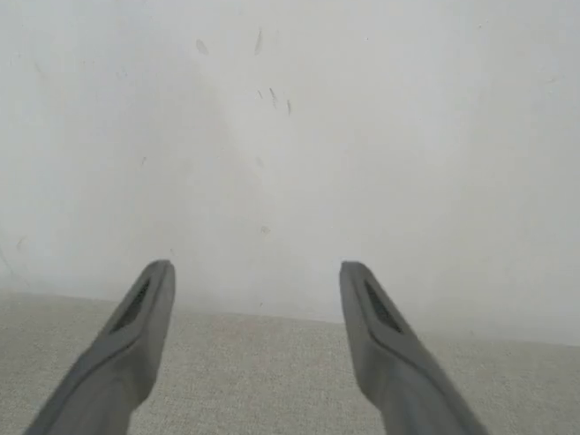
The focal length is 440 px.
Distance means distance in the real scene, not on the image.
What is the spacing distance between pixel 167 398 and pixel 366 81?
0.37m

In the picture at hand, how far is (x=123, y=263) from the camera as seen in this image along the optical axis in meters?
0.59

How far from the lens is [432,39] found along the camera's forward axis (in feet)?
1.50

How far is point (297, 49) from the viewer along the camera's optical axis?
472 millimetres

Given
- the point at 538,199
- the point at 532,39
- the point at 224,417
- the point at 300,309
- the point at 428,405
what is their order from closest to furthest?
1. the point at 428,405
2. the point at 224,417
3. the point at 532,39
4. the point at 538,199
5. the point at 300,309

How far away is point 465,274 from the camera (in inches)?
21.64

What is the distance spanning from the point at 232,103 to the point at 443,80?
23.0cm

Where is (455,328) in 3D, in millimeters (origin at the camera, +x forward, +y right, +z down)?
(577, 212, 144)

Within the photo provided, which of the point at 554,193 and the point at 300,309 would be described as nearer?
the point at 554,193

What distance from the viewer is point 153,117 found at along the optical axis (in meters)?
0.51

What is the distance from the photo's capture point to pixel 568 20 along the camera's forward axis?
0.44 meters

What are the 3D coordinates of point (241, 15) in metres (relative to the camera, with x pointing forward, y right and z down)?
(0.464, -0.052, -0.217)

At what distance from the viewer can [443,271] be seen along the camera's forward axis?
0.55m

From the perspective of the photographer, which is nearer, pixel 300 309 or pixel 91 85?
pixel 91 85

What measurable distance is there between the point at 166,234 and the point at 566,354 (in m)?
0.46

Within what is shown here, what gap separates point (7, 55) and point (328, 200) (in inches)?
16.83

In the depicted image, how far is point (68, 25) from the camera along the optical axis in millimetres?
481

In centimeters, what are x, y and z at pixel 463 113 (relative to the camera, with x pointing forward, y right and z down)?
(48.1, 18.6, -11.2)

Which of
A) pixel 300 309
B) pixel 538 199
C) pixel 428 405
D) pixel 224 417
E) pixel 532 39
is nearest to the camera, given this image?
pixel 428 405

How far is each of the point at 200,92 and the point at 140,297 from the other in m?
0.44

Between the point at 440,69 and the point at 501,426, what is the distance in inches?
13.41

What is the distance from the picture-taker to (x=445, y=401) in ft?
0.23
